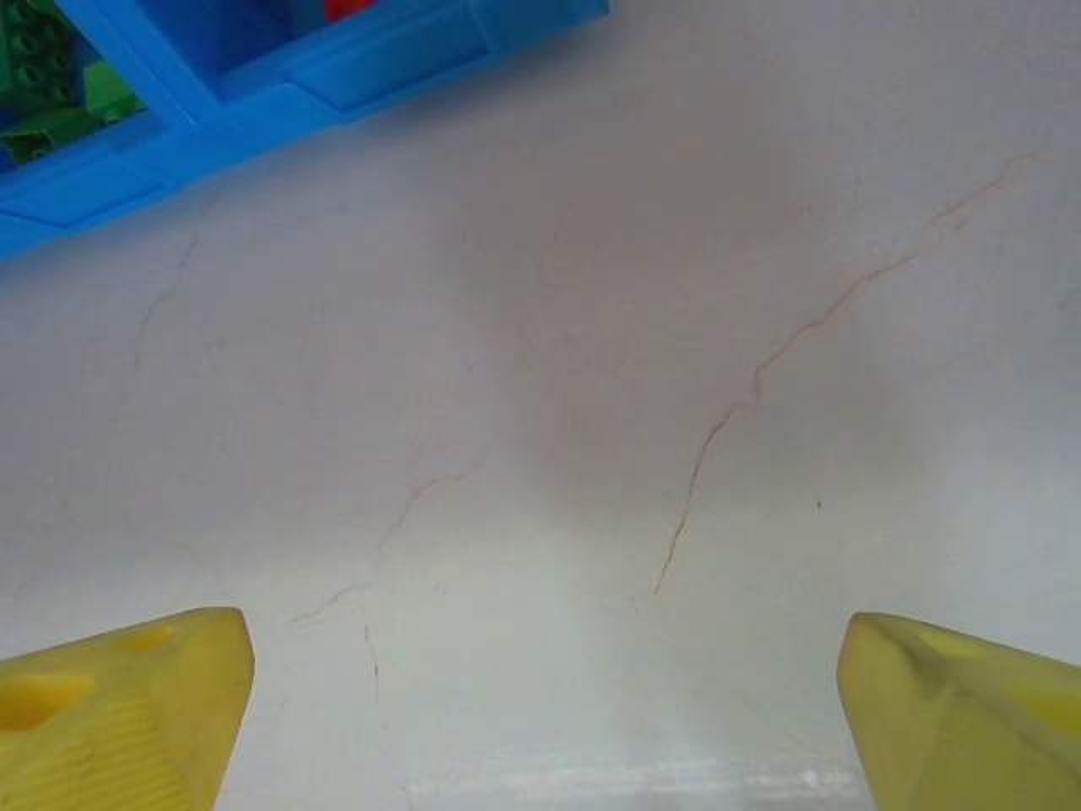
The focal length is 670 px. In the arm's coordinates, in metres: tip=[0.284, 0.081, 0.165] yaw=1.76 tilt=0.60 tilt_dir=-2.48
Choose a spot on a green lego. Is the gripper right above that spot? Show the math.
Green lego: at (36, 136)
Going straight down, the gripper lands at: (671, 524)
Error right in the image ~ -0.288 m
Error up in the image ~ 0.171 m
Image right, in the arm's axes = (cos(yaw), sin(yaw)) = (cos(1.76), sin(1.76)) = (-0.188, 0.982)
Image up, in the arm's axes = (-sin(yaw), cos(yaw)) = (-0.982, -0.188)
Move = error right * image right + error up * image up = -0.288 * (-0.188, 0.982) + 0.171 * (-0.982, -0.188) = (-0.114, -0.315) m
New position = tip + move = (0.284, 0.081) + (-0.114, -0.315) = (0.170, -0.234) m
Distance to move = sqrt((-0.114)**2 + (-0.315)**2) = 0.335 m
Lined up (within 0.02 m)? 0.335 >= 0.02, so no
